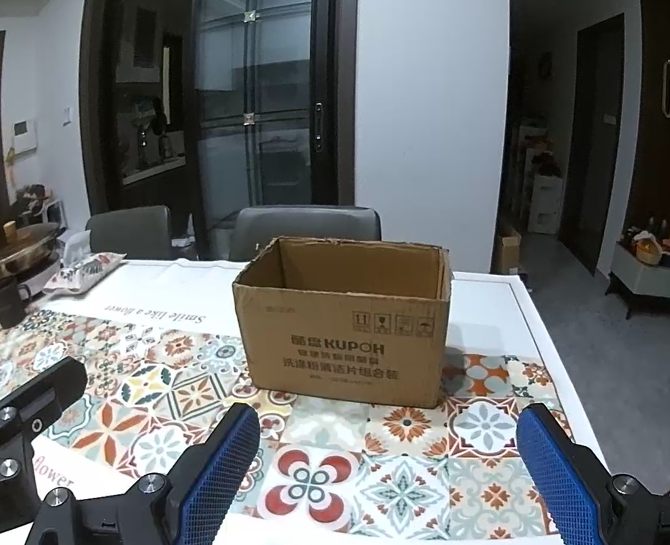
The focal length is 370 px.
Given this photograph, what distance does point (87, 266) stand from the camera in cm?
78.4

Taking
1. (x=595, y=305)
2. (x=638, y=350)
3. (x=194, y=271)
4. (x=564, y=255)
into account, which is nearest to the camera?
(x=194, y=271)

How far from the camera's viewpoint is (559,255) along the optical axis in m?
2.760

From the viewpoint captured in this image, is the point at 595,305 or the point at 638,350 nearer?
the point at 638,350

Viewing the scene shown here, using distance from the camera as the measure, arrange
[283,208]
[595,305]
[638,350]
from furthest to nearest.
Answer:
[595,305] → [638,350] → [283,208]

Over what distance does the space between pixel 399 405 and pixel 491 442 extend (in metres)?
0.117

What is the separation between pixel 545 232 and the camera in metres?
3.250

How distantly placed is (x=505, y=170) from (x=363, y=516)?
1447mm

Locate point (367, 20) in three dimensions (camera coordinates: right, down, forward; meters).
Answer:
(0.089, -0.990, 1.214)

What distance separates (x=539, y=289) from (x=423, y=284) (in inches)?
83.75

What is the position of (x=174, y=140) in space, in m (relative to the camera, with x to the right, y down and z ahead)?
(-1.610, -1.301, 3.270)

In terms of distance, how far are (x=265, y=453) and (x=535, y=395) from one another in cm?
33.6

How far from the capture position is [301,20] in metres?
1.357

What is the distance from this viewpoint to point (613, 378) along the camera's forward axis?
1.344 meters

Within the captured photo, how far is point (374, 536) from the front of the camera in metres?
0.263

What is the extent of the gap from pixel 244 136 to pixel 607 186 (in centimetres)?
251.8

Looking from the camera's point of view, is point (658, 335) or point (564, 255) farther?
point (564, 255)

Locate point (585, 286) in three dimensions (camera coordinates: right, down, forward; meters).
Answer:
(1.771, 0.069, 2.215)

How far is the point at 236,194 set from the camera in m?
1.766

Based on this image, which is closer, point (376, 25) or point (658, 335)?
point (376, 25)

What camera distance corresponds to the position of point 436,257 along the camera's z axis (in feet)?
1.547

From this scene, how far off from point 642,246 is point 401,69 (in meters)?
1.706

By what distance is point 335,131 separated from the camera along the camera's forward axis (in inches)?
58.71
